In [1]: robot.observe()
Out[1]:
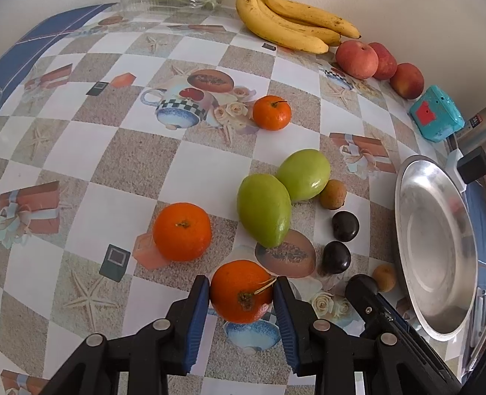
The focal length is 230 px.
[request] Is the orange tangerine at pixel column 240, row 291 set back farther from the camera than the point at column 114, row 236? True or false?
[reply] false
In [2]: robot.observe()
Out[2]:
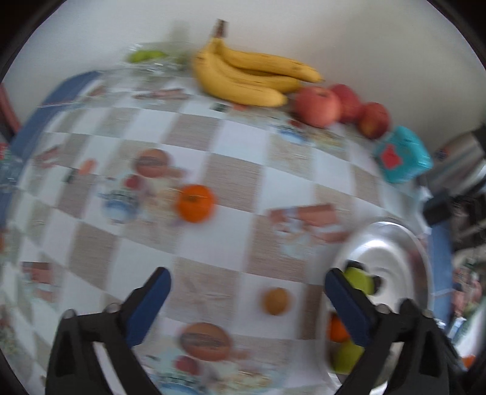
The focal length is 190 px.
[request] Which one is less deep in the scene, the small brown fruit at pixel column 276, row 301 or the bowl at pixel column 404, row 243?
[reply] the small brown fruit
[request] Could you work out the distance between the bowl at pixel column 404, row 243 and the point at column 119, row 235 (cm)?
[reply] 36.0 centimetres
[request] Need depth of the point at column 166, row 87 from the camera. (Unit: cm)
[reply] 25.1 centimetres
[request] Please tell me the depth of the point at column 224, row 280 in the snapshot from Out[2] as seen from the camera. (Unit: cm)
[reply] 16.3 centimetres
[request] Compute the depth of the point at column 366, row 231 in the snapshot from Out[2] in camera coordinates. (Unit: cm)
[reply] 17.2 centimetres
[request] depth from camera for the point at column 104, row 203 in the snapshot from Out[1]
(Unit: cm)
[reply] 15.8 centimetres
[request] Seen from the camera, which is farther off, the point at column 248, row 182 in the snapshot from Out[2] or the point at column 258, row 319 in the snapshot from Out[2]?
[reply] the point at column 248, row 182 in the snapshot from Out[2]
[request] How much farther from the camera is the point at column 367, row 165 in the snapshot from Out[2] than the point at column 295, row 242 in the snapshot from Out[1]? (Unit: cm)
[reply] 7.7 centimetres
